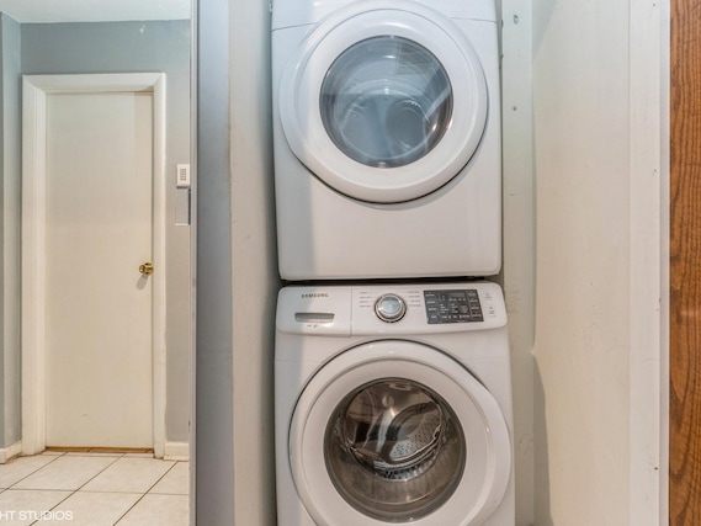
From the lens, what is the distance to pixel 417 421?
1128 mm

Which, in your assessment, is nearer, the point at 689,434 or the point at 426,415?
the point at 689,434

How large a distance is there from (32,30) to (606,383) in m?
2.77

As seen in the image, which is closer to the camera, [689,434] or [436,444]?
[689,434]

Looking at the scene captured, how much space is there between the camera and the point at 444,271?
3.69ft

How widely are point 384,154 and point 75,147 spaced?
5.53 feet

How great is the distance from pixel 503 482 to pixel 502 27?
4.30 feet

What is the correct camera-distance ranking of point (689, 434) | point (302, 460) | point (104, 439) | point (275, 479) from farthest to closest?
point (104, 439)
point (275, 479)
point (302, 460)
point (689, 434)

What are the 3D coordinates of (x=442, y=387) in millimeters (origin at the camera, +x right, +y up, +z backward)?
(223, -299, -997)

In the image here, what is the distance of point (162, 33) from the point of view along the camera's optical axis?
2.01 metres

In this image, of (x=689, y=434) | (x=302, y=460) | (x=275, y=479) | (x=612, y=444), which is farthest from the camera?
(x=275, y=479)

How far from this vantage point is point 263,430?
110 centimetres

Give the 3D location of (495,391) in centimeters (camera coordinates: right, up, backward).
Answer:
(36, -31, -101)

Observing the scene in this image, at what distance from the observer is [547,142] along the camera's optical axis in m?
1.16

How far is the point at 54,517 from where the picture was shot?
158cm

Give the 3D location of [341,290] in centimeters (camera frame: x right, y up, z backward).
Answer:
(-2, -7, -110)

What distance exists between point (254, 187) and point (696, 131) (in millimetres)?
895

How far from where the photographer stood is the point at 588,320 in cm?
93

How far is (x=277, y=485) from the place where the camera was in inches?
41.2

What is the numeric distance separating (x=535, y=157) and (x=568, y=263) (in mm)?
397

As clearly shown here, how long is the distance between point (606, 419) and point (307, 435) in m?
0.66

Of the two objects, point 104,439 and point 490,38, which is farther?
point 104,439

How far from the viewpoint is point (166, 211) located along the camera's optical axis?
201 cm
